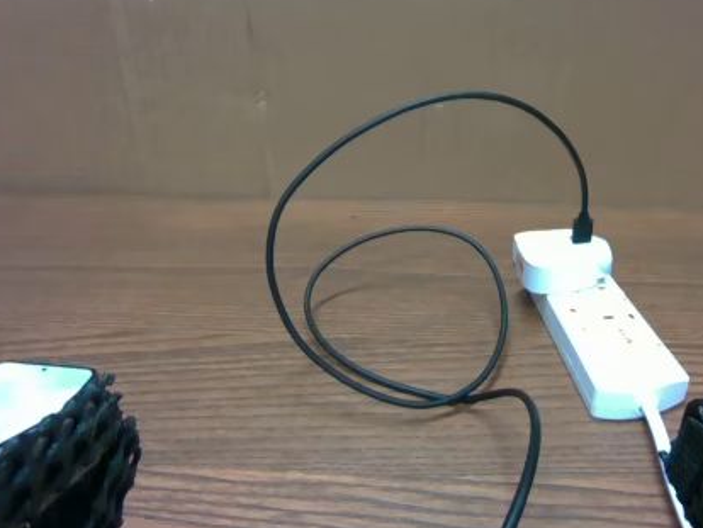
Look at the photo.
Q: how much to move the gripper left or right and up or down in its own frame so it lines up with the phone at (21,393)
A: Go 246 mm to the left and 168 mm down.
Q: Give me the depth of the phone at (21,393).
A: Maybe 343 mm.
